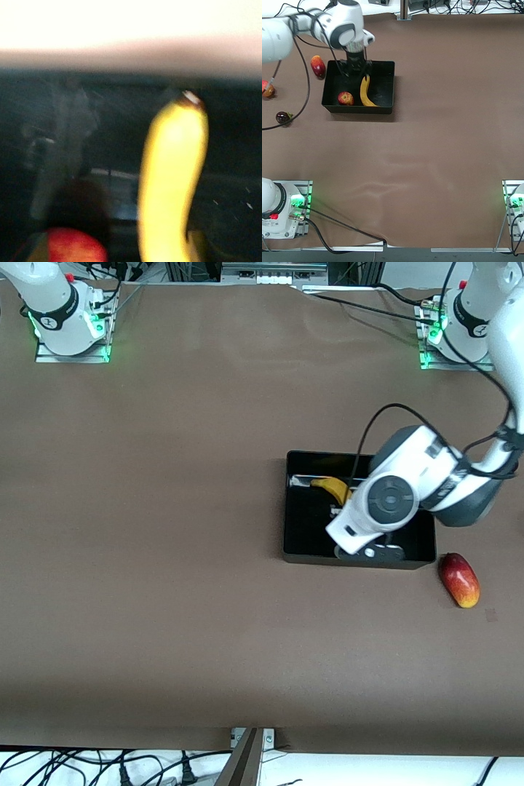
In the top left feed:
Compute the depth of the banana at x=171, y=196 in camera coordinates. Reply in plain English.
Measured from the camera, the banana at x=171, y=196 is 20.3 centimeters away.

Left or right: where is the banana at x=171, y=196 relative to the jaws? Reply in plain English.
The banana at x=171, y=196 is positioned to the gripper's right.

